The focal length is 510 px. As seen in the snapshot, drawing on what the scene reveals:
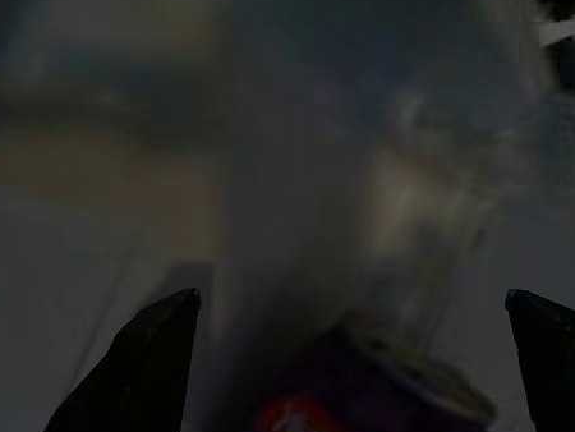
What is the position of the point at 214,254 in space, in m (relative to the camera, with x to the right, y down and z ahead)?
(-0.020, 0.011, 0.143)

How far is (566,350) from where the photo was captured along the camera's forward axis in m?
0.08

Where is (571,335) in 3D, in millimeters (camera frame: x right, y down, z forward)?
(48, 20, 82)

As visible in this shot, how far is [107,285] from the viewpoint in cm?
11.0

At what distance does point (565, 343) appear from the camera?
0.08 metres

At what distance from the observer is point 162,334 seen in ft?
0.29

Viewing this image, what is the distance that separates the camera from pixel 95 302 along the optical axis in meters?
0.11

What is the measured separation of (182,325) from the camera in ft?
0.31

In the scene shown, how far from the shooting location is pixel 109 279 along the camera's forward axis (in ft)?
0.36

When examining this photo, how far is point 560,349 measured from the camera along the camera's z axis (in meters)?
0.09

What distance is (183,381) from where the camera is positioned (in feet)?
0.32
